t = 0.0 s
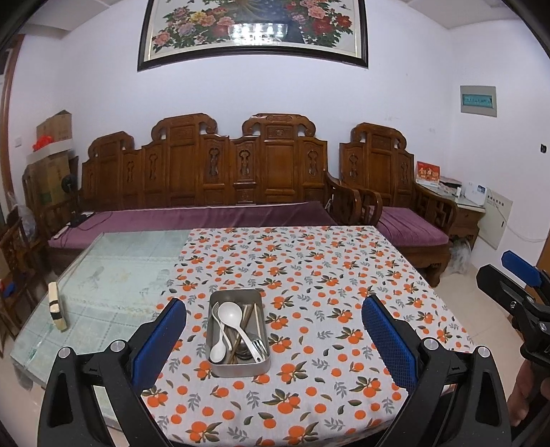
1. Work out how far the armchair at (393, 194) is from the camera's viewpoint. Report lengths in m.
1.606 m.
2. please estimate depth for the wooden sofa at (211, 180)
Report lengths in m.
1.511 m.
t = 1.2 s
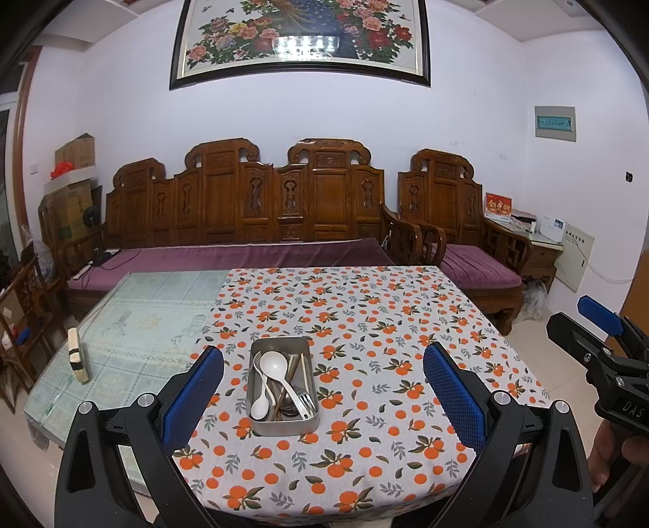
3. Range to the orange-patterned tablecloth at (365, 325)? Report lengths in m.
0.655 m.
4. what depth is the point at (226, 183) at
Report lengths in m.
1.442 m.
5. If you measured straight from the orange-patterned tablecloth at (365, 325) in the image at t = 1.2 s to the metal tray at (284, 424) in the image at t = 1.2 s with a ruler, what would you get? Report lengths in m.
0.371 m.
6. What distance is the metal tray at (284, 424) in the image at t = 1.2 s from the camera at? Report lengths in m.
0.346 m.
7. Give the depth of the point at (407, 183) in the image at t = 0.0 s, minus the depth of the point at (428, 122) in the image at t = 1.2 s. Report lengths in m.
0.210 m.
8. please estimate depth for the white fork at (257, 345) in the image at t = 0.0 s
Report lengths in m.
0.402 m.
